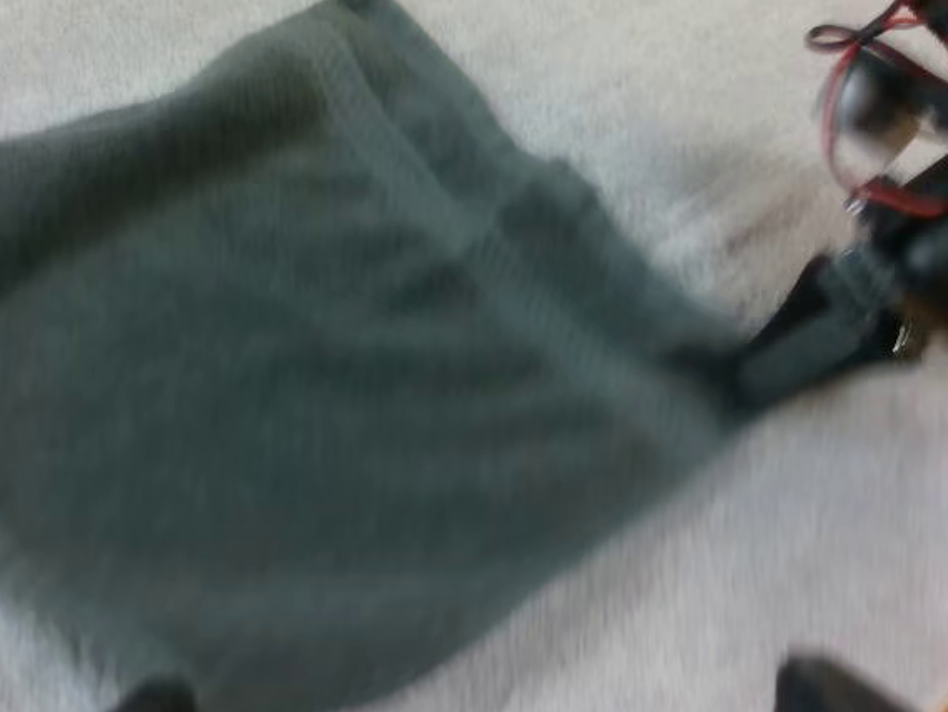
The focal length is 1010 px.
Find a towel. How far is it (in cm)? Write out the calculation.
Pixel: (267, 387)
Edges: (87, 119), (495, 618)
Apparent span = √((495 - 87)² + (618 - 119)²) = 645 px
Real span ≈ 23.4 cm
Distance from the camera = focal length × real span / apparent span = 1010 × 23.4 / 645 = 36.6 cm
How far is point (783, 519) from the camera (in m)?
0.408
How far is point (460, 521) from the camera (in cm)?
36.2
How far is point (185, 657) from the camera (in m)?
0.314
